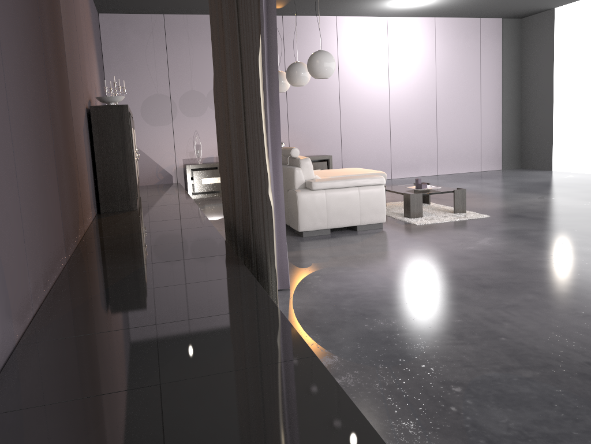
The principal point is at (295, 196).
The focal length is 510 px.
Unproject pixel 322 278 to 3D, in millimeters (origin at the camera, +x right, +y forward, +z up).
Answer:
(191, 3556, -571)

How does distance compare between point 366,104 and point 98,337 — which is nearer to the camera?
point 98,337

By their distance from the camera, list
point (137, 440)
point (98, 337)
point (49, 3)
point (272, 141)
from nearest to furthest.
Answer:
1. point (137, 440)
2. point (98, 337)
3. point (272, 141)
4. point (49, 3)

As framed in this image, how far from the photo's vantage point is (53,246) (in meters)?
2.80

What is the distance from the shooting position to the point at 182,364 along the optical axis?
166 centimetres

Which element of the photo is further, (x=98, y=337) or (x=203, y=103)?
(x=203, y=103)

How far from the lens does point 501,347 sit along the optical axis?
2.35m

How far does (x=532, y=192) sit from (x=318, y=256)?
14.3 ft

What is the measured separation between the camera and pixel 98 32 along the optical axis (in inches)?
304

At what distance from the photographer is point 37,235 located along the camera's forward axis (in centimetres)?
242

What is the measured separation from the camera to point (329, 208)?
4957 mm

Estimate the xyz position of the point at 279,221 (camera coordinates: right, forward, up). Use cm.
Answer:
(-10, 325, -16)

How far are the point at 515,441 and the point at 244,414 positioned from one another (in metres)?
0.93

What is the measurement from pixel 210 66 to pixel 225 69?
16.7ft

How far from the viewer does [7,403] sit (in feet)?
4.82

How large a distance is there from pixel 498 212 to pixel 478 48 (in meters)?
5.43

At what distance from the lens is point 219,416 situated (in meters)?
1.35

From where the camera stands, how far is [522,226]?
4939mm

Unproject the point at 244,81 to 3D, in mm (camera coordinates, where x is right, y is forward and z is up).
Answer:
(-315, 3155, 712)

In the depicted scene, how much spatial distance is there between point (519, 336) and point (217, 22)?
3046 millimetres

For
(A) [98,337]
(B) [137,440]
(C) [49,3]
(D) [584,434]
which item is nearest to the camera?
(B) [137,440]

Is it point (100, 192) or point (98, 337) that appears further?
point (100, 192)

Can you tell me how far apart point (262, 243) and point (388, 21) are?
24.6 ft
